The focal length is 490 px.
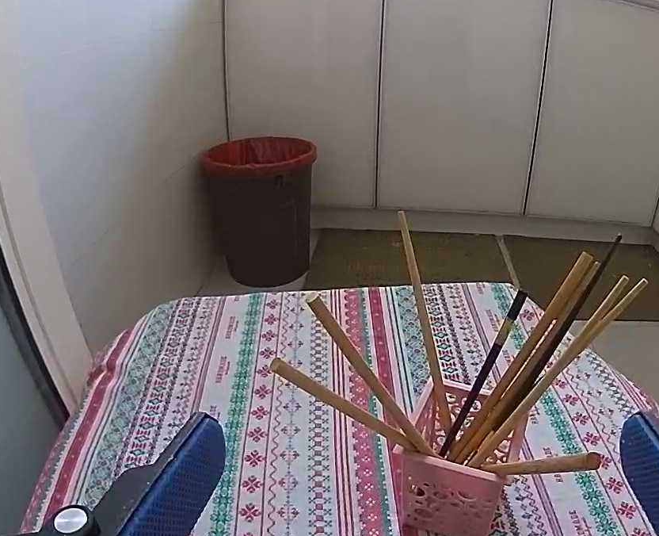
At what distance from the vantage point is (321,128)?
3.916ft

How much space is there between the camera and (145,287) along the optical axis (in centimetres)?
87.0

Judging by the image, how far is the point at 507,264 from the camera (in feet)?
3.838

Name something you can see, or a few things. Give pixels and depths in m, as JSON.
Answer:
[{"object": "red liner", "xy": [262, 153], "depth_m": 1.177}, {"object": "pink lattice holder", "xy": [454, 491], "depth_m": 0.285}]

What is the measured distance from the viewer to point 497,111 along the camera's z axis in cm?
110.1

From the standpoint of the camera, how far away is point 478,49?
1032 mm

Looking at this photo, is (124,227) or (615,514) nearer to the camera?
(615,514)

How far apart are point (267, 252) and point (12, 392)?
0.725 meters

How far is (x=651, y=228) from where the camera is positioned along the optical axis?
1176mm

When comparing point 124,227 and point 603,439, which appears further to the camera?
point 124,227

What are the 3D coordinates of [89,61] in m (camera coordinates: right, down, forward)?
(-0.370, -0.299, 0.617)

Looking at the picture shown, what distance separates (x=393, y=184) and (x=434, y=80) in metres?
0.292

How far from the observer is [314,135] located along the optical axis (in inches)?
47.50

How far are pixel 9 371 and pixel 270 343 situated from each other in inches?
11.40

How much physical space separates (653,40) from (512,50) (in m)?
0.380

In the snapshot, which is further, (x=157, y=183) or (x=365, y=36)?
(x=365, y=36)

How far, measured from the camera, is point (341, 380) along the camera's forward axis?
0.480 m

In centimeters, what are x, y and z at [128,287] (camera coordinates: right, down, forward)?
(-35.6, 3.1, 80.9)
